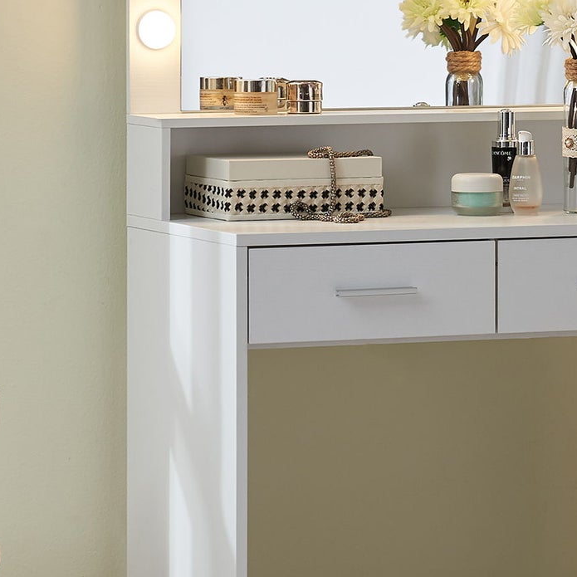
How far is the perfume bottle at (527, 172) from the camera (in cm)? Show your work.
Endpoints: (525, 130), (525, 215)
Physical size ≈ 13.9 cm
Size in the image = 215 - 130 = 85 px
Focal length ≈ 3420 px
Depth = focal length · physical size / size in the image = 3420 · 13.9 / 85 = 559.3 cm
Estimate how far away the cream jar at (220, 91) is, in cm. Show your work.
Endpoints: (199, 93), (234, 93)
Physical size ≈ 5.8 cm
Size in the image = 234 - 199 = 35 px
Depth = focal length · physical size / size in the image = 3420 · 5.8 / 35 = 566.7 cm
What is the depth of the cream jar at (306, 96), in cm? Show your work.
Endpoints: (286, 94), (323, 94)
Physical size ≈ 6.1 cm
Size in the image = 323 - 286 = 37 px
Depth = focal length · physical size / size in the image = 3420 · 6.1 / 37 = 563.8 cm
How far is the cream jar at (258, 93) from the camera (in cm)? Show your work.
Endpoints: (232, 98), (278, 98)
Physical size ≈ 7.5 cm
Size in the image = 278 - 232 = 46 px
Depth = focal length · physical size / size in the image = 3420 · 7.5 / 46 = 557.6 cm
